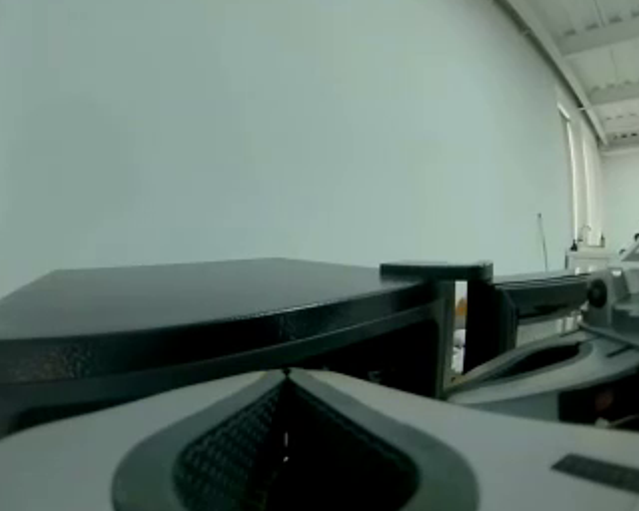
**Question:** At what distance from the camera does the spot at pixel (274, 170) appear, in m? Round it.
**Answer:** Close to 0.72 m.

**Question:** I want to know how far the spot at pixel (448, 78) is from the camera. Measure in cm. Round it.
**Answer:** Around 124 cm.

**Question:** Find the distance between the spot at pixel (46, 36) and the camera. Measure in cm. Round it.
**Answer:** The camera is 37 cm from the spot at pixel (46, 36).

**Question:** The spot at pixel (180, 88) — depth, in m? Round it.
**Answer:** Maybe 0.56 m.

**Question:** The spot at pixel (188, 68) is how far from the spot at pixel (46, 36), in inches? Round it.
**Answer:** About 13 in apart.

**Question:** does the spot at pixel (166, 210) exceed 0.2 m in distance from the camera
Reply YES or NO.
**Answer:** YES.

